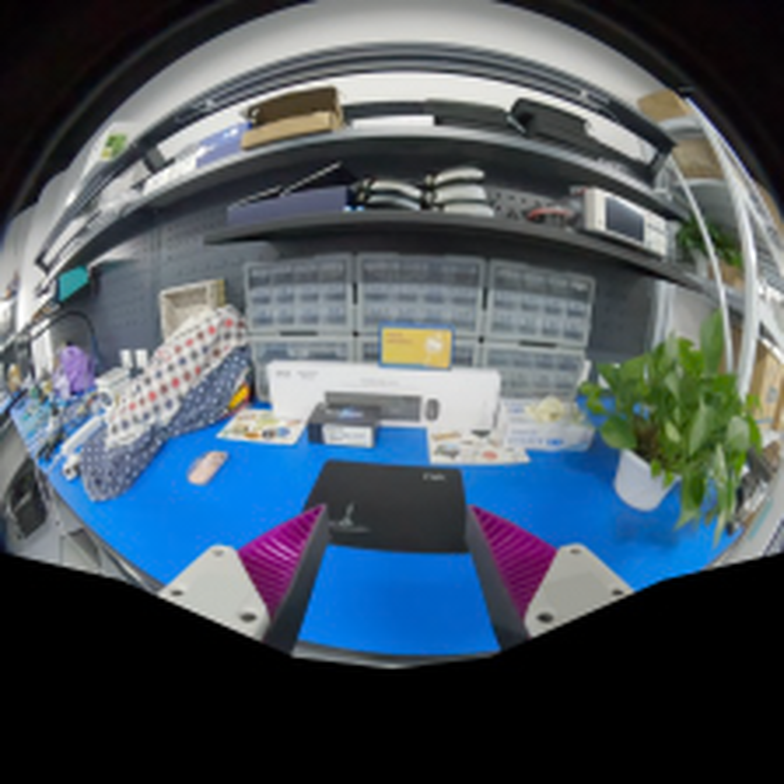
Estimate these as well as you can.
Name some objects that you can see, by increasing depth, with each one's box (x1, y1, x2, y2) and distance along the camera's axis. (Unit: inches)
1. black mouse pad: [304, 462, 469, 553], 18.4 in
2. small black box: [308, 402, 382, 448], 24.5 in
3. clear plastic drawer cabinet: [486, 259, 595, 346], 25.1 in
4. yellow box: [382, 326, 455, 371], 25.1 in
5. clear plastic drawer cabinet: [357, 252, 486, 336], 25.8 in
6. checkered cloth: [105, 304, 248, 448], 26.5 in
7. clear plastic drawer cabinet: [245, 256, 354, 336], 26.8 in
8. clear plastic drawer cabinet: [354, 336, 480, 368], 27.5 in
9. clear plastic drawer cabinet: [480, 343, 584, 402], 27.7 in
10. clear plastic drawer cabinet: [248, 336, 354, 402], 29.1 in

